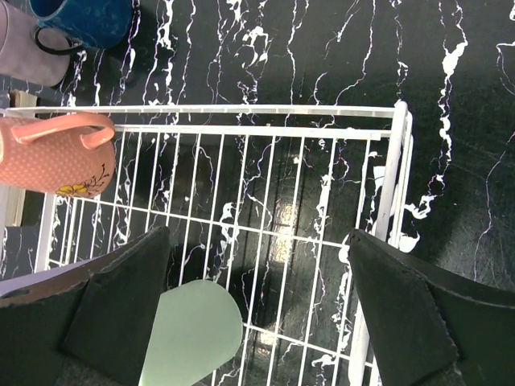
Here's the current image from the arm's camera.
1. If you cropped inward from the right edge of this photo, which would be cut off first, the terracotta cup at (59, 156) or the light green plastic tumbler?
[a] the terracotta cup
[b] the light green plastic tumbler
b
2. Calling sorted(objects, key=lambda o: o.y) on pixel coordinates with y pointing down, which is first, the light green plastic tumbler or the terracotta cup at (59, 156)?
[a] the terracotta cup
[b] the light green plastic tumbler
a
3. Suppose something hits the terracotta cup at (59, 156) on the side opposite the light green plastic tumbler. Does the terracotta cup at (59, 156) move left or right in the image?
[a] right
[b] left
a
4. If the camera's view of one object were obstructed by the other after lining them up, which would be doing the obstructing, the dark blue cup at (95, 23) or the light green plastic tumbler?
[a] the light green plastic tumbler
[b] the dark blue cup
a
5. Would a small move of the gripper to the camera's left take it farther from the dark blue cup at (95, 23)?
[a] yes
[b] no
b
6. Moving the dark blue cup at (95, 23) and the light green plastic tumbler only sideways so that one eclipses the other as seen from the camera, which gets eclipsed, the light green plastic tumbler or the dark blue cup at (95, 23)?
[a] the dark blue cup
[b] the light green plastic tumbler
a
